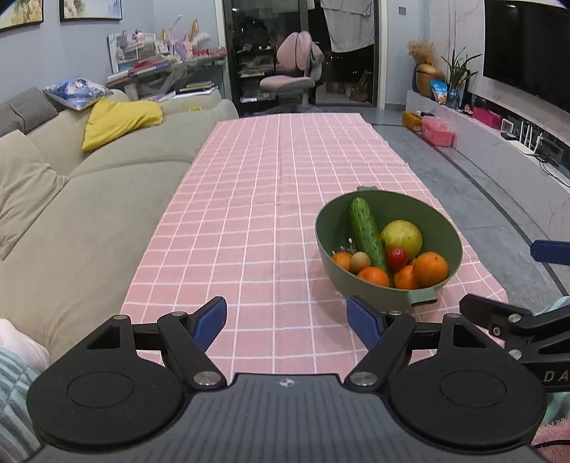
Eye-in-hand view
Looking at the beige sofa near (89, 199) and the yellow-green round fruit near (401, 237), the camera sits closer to the yellow-green round fruit.
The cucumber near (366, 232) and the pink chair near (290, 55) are 228 cm apart.
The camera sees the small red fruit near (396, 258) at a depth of 32 cm.
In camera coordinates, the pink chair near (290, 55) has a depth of 195 cm.
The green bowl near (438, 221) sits 34 cm from the camera.
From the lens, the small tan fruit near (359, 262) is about 31 cm away.
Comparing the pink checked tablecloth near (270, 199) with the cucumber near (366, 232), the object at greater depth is the pink checked tablecloth.
